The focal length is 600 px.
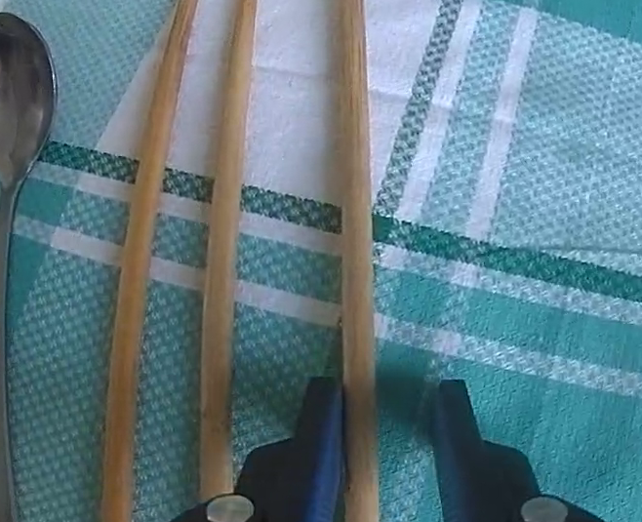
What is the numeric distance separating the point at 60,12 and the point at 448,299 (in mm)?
150

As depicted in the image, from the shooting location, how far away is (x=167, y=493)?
12.3cm

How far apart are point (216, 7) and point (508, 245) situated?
0.354 feet

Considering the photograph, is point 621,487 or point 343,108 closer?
point 621,487

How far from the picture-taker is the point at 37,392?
13.3 cm

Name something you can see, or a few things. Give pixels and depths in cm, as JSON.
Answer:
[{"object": "long-handled spoon", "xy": [2, 110], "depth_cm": 14.4}]

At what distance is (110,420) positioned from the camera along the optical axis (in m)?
0.13

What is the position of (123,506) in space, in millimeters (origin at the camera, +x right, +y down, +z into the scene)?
(-45, 55, 121)

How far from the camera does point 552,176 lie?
0.14 meters

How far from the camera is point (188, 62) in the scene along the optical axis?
159 mm

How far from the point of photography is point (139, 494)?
0.12m

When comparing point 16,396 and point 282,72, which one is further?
point 282,72

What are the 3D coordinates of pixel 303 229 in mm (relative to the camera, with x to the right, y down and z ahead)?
(-4, -7, 140)

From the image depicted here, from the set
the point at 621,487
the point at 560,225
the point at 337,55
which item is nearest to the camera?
the point at 621,487

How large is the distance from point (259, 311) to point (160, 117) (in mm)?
58

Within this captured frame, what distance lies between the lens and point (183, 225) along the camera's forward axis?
0.14 m

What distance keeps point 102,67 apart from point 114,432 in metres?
0.10

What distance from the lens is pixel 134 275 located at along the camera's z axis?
0.451 feet
